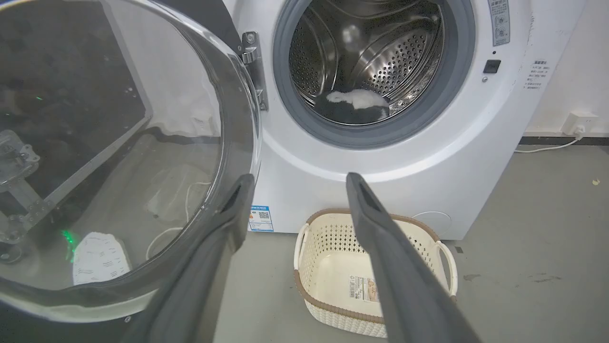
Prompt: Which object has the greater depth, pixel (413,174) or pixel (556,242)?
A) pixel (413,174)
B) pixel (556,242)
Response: B)

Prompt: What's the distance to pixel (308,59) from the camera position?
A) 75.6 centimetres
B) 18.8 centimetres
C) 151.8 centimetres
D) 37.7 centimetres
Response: A)

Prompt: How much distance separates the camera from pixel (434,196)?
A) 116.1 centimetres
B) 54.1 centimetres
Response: B)

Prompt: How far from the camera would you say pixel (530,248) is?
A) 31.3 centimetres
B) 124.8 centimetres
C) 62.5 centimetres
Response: C)

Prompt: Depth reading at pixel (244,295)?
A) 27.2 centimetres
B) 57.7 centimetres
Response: B)

